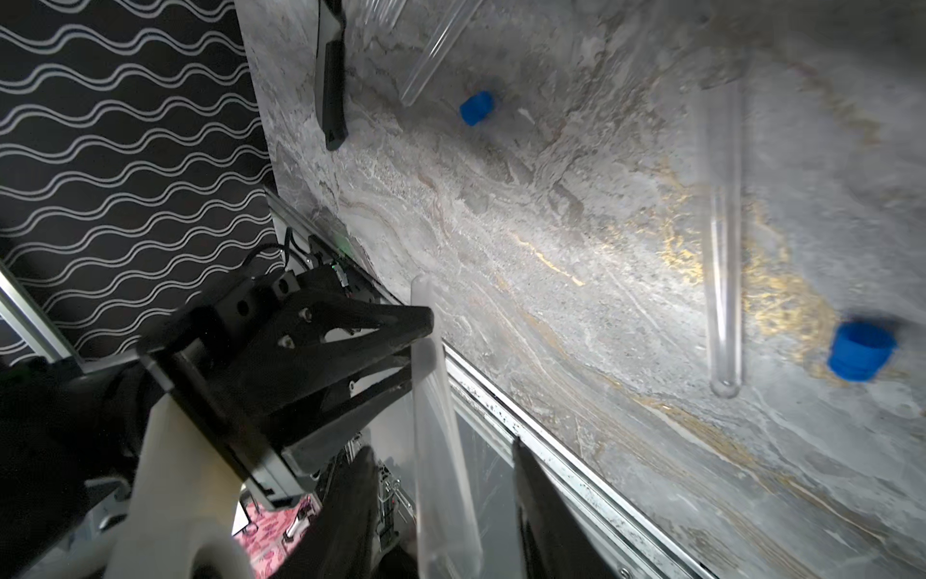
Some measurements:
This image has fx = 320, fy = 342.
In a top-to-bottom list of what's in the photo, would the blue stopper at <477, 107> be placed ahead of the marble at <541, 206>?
Yes
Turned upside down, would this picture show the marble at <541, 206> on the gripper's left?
Yes
